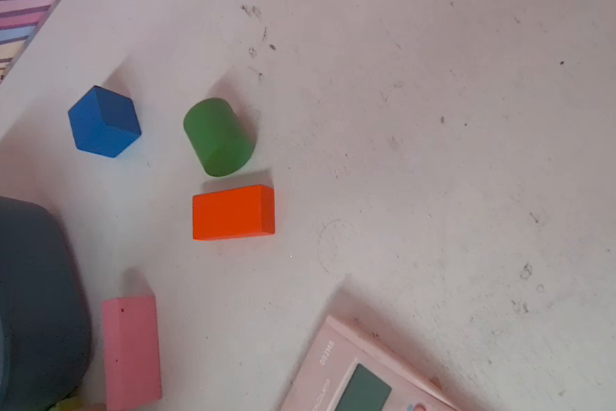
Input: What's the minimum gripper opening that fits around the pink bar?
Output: approx. 1.3 inches
